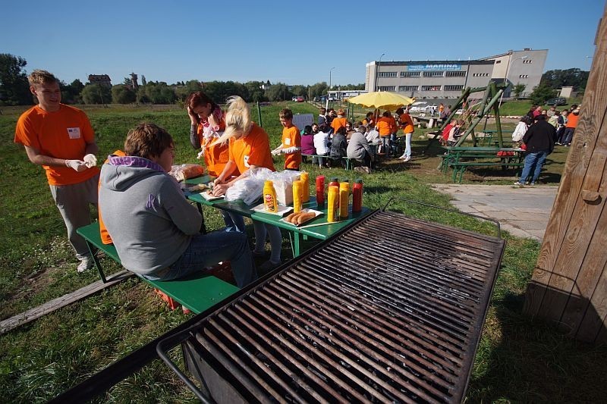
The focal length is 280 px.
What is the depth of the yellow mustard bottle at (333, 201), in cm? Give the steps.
Edge pixels: (333, 185), (332, 222)
True size ≈ 32.2 cm
Size in pixels = √((333 − 332)² + (222 − 185)²) = 37 px
Depth = focal length × true size ÷ size in pixels = 280 × 32.2 ÷ 37 = 243.7 cm
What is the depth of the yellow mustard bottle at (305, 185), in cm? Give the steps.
Edge pixels: (304, 171), (306, 202)
True size ≈ 31.4 cm
Size in pixels = √((306 − 304)² + (202 − 171)²) = 31 px
Depth = focal length × true size ÷ size in pixels = 280 × 31.4 ÷ 31 = 283.6 cm
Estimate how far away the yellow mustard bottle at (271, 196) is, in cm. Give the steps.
Edge pixels: (266, 180), (272, 212)
True size ≈ 31.4 cm
Size in pixels = √((272 − 266)² + (212 − 180)²) = 33 px
Depth = focal length × true size ÷ size in pixels = 280 × 31.4 ÷ 33 = 266.4 cm
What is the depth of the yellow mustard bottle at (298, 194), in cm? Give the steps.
Edge pixels: (297, 179), (297, 212)
True size ≈ 30.8 cm
Size in pixels = 212 − 179 = 33 px
Depth = focal length × true size ÷ size in pixels = 280 × 30.8 ÷ 33 = 261.3 cm
